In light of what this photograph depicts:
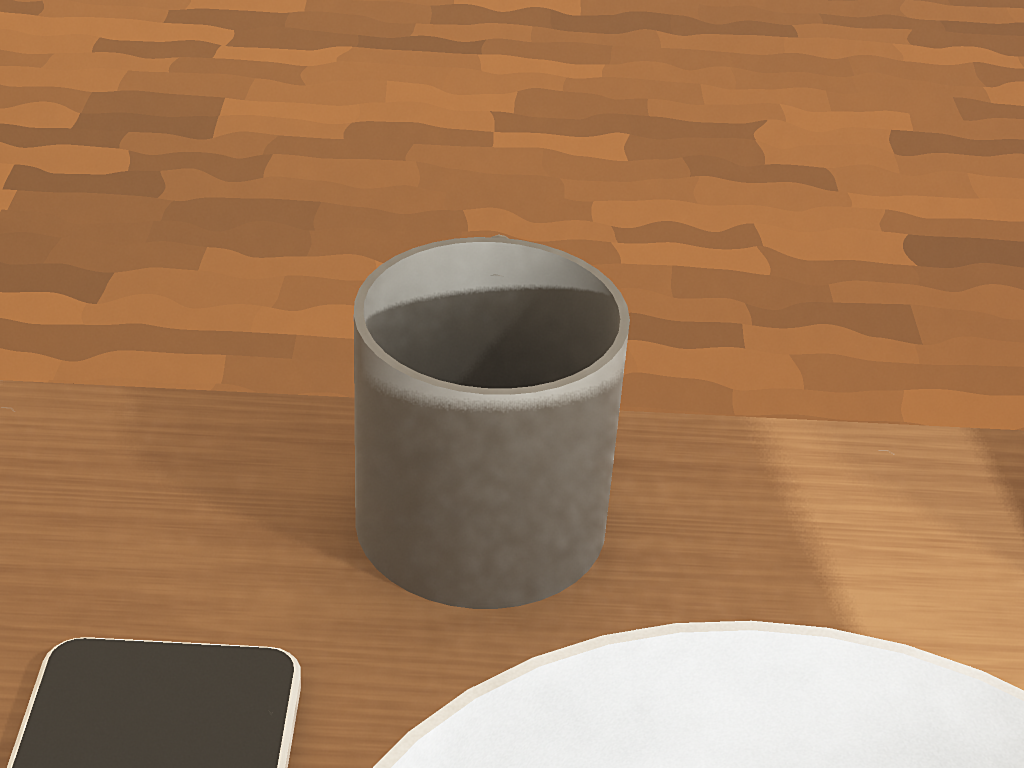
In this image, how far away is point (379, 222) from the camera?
1947 mm

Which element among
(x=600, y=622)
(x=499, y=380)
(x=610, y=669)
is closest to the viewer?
(x=610, y=669)

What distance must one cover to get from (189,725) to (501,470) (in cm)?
11.8

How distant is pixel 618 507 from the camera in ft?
1.893

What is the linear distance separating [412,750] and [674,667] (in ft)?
0.225

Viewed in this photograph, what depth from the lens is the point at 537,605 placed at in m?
0.536

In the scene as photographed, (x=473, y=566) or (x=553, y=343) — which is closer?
(x=473, y=566)

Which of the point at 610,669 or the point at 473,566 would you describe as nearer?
the point at 610,669

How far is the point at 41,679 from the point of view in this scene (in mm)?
489

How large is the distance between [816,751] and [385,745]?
14.7 centimetres

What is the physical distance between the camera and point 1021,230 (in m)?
2.008

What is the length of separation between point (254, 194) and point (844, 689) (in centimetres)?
167.8

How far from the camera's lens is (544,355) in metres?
0.569

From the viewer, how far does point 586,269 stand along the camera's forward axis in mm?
537

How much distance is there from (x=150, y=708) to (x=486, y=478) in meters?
0.120

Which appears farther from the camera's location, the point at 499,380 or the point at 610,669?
the point at 499,380

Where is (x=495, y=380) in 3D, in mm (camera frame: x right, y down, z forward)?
(-6, -1, 582)

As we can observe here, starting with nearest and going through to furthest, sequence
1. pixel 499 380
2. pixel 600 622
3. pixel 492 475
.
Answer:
pixel 492 475 → pixel 600 622 → pixel 499 380

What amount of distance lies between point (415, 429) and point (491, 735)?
5.95 inches

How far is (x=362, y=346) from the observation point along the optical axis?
501 millimetres

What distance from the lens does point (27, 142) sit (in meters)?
2.054

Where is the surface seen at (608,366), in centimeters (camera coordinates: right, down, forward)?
(2.9, -0.5, 49.8)

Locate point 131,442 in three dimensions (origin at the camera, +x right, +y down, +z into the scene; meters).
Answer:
(-0.137, 0.021, 0.591)
